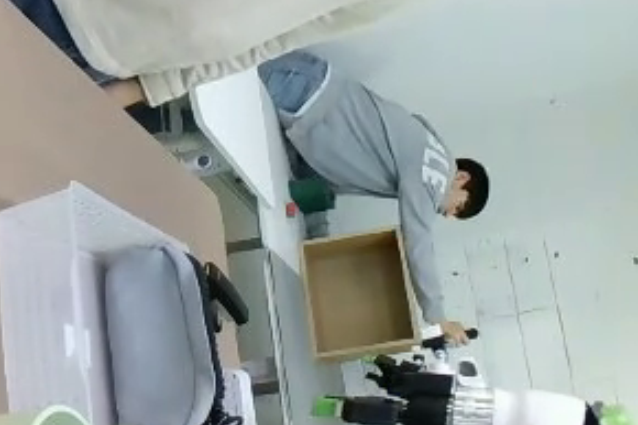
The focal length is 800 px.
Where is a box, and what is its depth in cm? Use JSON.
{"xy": [355, 274], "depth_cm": 238.3}
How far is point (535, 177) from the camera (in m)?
3.61
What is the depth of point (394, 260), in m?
2.37
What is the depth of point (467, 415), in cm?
91.2
